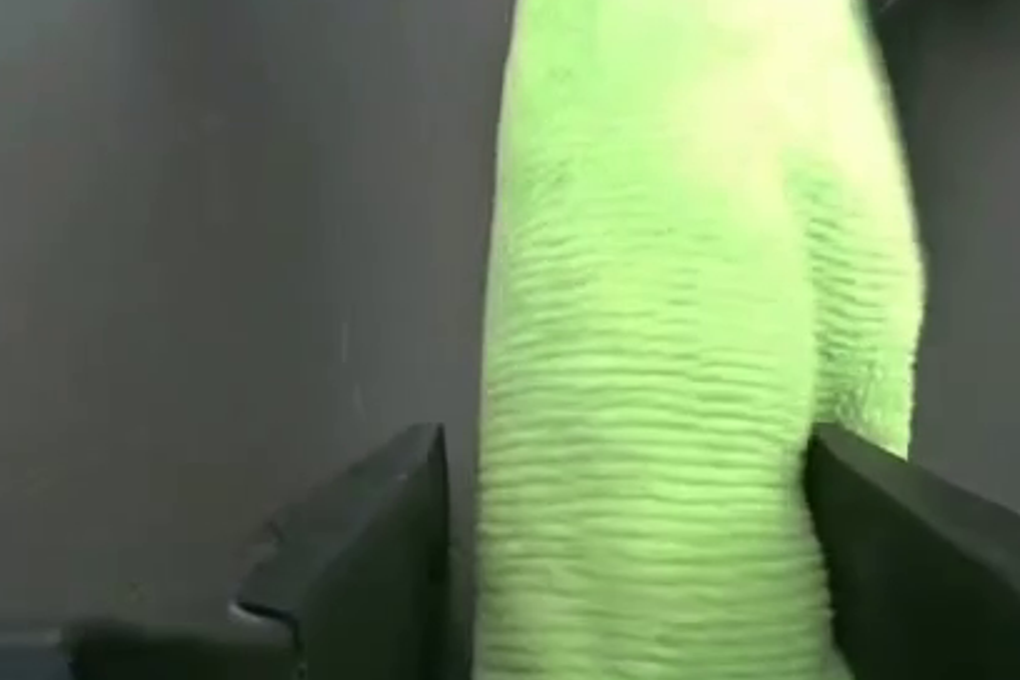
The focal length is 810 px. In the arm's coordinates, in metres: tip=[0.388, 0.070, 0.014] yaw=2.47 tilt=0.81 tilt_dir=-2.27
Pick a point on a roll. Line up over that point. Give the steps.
Roll: at (673, 313)
Where the gripper would land: (630, 454)
Gap right in the picture ~ 0.004 m
Gap up in the picture ~ 0.014 m
Picture right, in the arm's axes = (cos(yaw), sin(yaw)) = (cos(2.47), sin(2.47)) = (-0.783, 0.622)
Picture up, in the arm's axes = (-sin(yaw), cos(yaw)) = (-0.622, -0.783)
Move = gap right * picture right + gap up * picture up = 0.004 * (-0.783, 0.622) + 0.014 * (-0.622, -0.783) = (-0.012, -0.008) m
Goal = tip + move = (0.388, 0.070) + (-0.012, -0.008) = (0.376, 0.062) m
Length of the move = sqrt((-0.012)**2 + (-0.008)**2) = 0.014 m
Lined up before moving (within 0.02 m)? 0.014 < 0.02, so yes
